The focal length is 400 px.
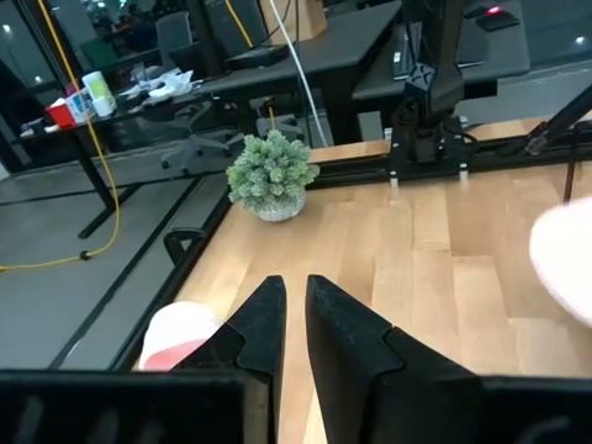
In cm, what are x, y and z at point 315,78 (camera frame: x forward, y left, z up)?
(97.1, -4.3, 34.6)

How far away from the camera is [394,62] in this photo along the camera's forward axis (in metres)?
1.002

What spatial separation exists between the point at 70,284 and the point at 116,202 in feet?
3.085

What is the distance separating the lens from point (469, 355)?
16.03 inches

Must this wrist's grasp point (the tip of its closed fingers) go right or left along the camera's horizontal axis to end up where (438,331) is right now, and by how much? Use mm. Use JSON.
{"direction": "right", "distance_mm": 151}

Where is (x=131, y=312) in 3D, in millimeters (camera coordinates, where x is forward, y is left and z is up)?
(2002, 859, -472)

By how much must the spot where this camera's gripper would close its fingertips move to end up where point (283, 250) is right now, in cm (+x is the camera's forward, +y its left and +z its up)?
(51.4, 2.2, -2.5)

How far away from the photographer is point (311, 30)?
1200 millimetres

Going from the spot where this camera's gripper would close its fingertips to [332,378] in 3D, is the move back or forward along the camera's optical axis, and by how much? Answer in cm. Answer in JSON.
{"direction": "back", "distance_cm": 3.0}

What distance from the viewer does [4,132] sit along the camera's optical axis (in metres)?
4.560

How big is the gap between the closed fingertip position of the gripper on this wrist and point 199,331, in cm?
37.2

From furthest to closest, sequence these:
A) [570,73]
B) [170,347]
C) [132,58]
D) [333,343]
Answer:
1. [132,58]
2. [570,73]
3. [170,347]
4. [333,343]

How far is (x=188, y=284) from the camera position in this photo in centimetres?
61.2

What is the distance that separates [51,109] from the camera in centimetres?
225.7

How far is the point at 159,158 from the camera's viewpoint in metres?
3.851

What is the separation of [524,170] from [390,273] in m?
0.292

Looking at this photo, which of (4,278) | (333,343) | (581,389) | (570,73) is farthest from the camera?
(570,73)

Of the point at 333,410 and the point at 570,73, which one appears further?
the point at 570,73

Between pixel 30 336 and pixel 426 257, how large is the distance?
2287mm

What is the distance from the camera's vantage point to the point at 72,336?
6.413 ft

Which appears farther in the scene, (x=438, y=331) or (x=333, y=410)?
(x=438, y=331)

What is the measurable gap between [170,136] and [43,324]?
2348 millimetres

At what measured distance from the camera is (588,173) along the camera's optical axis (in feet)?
1.970

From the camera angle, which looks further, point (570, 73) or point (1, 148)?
point (1, 148)

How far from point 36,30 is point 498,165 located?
477.4cm

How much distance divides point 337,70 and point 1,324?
95.28 inches

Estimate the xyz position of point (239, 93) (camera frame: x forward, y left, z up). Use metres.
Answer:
(1.071, 0.154, 0.347)
